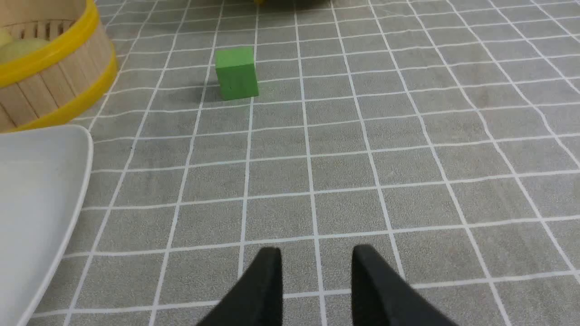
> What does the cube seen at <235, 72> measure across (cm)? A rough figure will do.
My estimate is 4 centimetres.
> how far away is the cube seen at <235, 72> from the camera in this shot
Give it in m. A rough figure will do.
Roughly 0.38 metres.
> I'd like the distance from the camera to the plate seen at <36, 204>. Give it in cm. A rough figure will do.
Its depth is about 30 centimetres.
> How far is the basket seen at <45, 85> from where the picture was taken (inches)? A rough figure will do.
14 inches from the camera.
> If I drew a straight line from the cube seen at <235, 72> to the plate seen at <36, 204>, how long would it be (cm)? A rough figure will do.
Around 19 centimetres, point to point.
